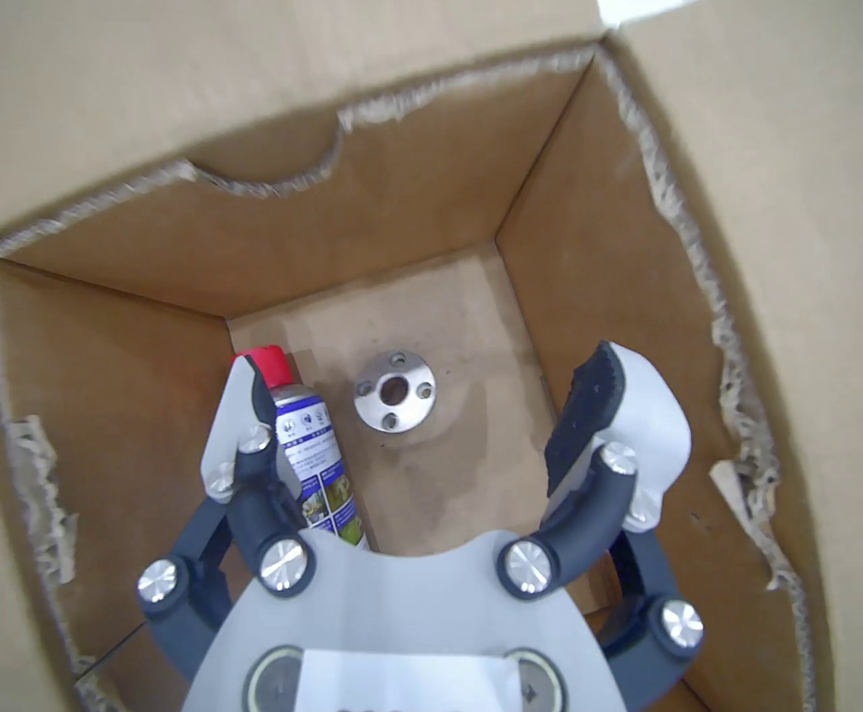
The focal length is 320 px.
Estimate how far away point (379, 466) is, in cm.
23.6
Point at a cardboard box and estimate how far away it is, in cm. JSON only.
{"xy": [493, 214], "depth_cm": 19.1}
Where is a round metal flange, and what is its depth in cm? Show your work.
Position in the image: (396, 386)
Endpoints: (394, 350), (394, 432)
Apparent span = 432 − 350 = 82 px
True span ≈ 5.8 cm
Distance from the camera = focal length × true span ÷ apparent span = 320 × 5.8 ÷ 82 = 22.6 cm
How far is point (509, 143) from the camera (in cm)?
12.8
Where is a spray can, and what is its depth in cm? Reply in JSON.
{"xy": [304, 429], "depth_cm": 18.0}
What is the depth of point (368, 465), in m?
0.236
